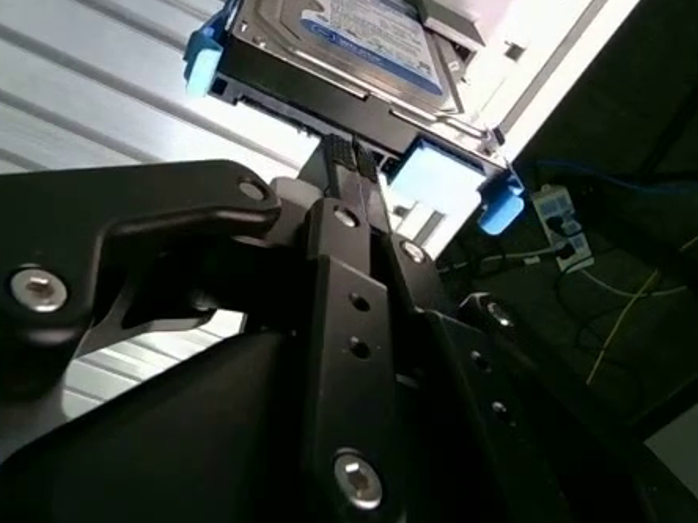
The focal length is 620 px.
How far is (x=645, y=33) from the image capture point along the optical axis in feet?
3.774

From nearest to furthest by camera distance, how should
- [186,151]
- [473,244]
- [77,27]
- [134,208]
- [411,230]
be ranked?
[134,208]
[77,27]
[186,151]
[411,230]
[473,244]

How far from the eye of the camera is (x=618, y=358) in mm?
1653

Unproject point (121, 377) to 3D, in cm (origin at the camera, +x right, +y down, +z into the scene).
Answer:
(-18.5, 9.5, 50.1)

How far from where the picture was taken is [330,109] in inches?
7.66

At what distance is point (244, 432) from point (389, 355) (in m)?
0.025

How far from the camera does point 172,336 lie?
1.547 feet

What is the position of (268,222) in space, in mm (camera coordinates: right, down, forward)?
(-15, -7, 111)

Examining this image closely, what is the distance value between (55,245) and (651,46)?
1.304 metres

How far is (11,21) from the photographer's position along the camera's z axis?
32.1 cm

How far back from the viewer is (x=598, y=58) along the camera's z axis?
1178mm

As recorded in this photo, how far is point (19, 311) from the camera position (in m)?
0.066

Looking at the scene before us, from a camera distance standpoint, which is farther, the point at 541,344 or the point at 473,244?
the point at 473,244

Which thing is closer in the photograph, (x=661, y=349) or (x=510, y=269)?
(x=510, y=269)

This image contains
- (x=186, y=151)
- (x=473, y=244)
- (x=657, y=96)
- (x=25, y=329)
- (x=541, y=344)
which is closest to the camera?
(x=25, y=329)

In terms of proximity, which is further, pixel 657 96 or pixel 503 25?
pixel 657 96

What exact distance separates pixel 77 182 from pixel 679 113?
1351 mm

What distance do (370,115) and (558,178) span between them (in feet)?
4.013

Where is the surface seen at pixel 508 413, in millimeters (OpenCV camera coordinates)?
(22, 21, 89)

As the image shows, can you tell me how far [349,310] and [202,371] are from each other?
0.025 m

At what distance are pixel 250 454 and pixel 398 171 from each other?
0.146 meters

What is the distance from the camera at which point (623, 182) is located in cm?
119.4

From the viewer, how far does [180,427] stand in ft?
0.229
